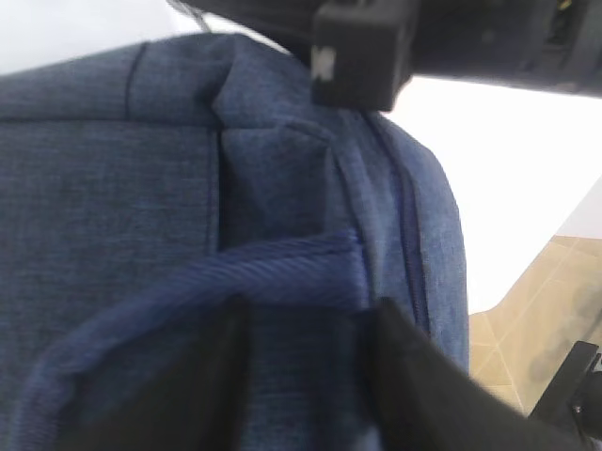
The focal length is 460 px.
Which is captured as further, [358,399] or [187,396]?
[358,399]

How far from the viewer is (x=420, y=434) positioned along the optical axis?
72 millimetres

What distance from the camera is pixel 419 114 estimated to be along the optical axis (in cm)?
39.4

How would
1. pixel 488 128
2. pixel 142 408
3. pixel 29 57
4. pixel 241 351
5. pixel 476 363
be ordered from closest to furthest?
1. pixel 142 408
2. pixel 241 351
3. pixel 29 57
4. pixel 488 128
5. pixel 476 363

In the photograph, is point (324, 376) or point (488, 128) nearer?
point (324, 376)

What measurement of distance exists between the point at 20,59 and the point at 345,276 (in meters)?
0.219

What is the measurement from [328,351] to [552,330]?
2.257 meters

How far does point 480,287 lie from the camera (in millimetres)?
460

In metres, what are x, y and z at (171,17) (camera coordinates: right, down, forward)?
(-0.077, -0.114, 0.276)

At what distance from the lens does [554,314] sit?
2.027 metres

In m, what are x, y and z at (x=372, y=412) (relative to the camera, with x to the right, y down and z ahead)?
(0.016, 0.047, 0.107)

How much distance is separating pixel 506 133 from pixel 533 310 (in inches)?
67.30

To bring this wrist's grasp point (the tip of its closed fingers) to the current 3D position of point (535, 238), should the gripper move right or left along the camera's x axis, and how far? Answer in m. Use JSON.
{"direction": "right", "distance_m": 0.254}

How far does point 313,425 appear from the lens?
0.339 ft

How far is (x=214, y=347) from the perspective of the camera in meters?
0.091

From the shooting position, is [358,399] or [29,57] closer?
[358,399]

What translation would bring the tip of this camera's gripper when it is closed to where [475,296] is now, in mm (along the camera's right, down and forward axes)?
(169, 53, 336)

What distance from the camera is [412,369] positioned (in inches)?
3.28

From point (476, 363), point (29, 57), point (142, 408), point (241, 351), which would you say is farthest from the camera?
point (476, 363)

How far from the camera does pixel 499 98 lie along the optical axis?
45.5 cm

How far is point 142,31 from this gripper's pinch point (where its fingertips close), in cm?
22.0

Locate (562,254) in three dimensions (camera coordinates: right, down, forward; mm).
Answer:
(1128, 191, 2019)

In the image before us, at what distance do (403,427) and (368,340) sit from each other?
1.08 inches

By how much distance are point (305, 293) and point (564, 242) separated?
2.229 m

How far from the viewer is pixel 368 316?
10.8cm

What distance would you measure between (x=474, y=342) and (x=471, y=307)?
139.2 cm

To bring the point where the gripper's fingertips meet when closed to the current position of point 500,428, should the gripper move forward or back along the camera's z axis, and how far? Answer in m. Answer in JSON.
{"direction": "back", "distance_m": 0.055}
